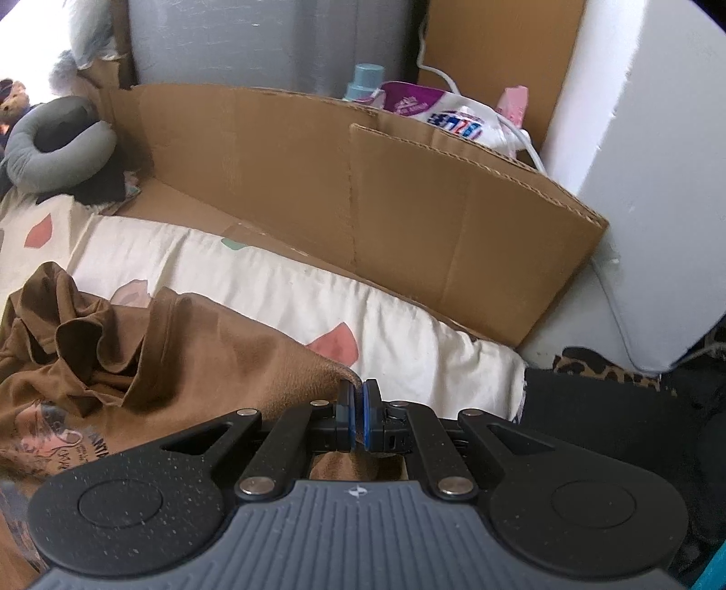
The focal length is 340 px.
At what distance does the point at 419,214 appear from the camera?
0.310 m

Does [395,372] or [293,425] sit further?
[395,372]

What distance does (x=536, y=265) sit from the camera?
272mm

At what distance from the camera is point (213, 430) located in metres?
0.075

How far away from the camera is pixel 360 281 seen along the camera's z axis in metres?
0.436

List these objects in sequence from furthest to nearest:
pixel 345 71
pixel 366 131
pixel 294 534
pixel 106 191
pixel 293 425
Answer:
pixel 106 191
pixel 345 71
pixel 366 131
pixel 293 425
pixel 294 534

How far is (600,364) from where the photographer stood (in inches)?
11.62

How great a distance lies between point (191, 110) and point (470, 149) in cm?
41.6

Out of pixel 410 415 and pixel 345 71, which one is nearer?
pixel 410 415

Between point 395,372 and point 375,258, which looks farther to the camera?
point 375,258

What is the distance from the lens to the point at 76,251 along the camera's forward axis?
0.410m

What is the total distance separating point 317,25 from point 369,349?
40.2 centimetres

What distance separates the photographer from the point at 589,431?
21.3 centimetres

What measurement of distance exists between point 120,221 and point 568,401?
2.164 ft

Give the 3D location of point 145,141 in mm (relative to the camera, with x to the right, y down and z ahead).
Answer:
(-436, -337, 528)

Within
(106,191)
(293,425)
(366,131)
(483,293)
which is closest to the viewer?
(293,425)

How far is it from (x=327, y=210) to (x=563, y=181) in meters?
0.268

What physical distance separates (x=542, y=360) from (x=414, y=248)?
8.26 inches

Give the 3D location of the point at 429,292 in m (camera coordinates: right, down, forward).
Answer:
(0.079, -0.019, 0.392)

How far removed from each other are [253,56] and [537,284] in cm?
43.9

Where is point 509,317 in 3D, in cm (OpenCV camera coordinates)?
(15.9, 1.0, 34.5)

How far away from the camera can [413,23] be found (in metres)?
0.466

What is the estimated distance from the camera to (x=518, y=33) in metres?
0.365
